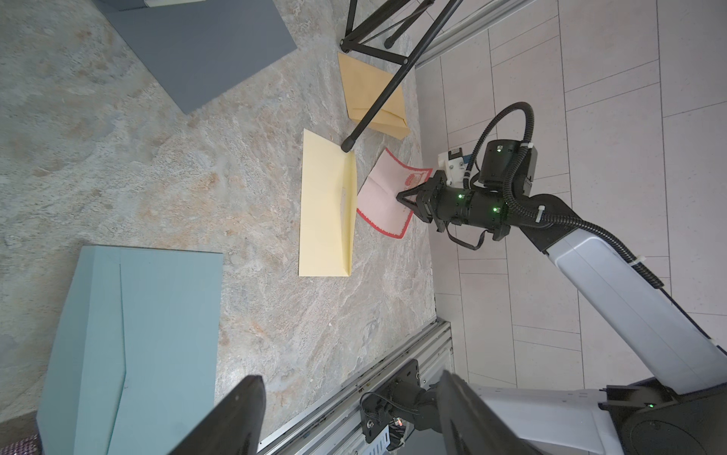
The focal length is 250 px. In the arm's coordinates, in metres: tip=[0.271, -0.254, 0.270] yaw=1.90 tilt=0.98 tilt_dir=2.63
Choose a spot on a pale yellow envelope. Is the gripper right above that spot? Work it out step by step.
Pale yellow envelope: at (327, 212)
Going straight down, the gripper lands at: (172, 313)
Error right in the image ≈ 0.207 m
Error up in the image ≈ 0.131 m
Image right, in the arm's axes = (cos(yaw), sin(yaw)) = (cos(1.90), sin(1.90)) = (-0.323, 0.946)
Image up, in the arm's axes = (-sin(yaw), cos(yaw)) = (-0.946, -0.323)
Move = error right × image right + error up × image up = 0.207 × (-0.323, 0.946) + 0.131 × (-0.946, -0.323) = (-0.191, 0.154) m
Goal = tip + move = (0.271, -0.254) + (-0.191, 0.154) = (0.080, -0.100) m
Length of the move = √((-0.191)² + 0.154²) = 0.245 m
Lined up (within 0.02 m)? 0.245 ≥ 0.02, so no
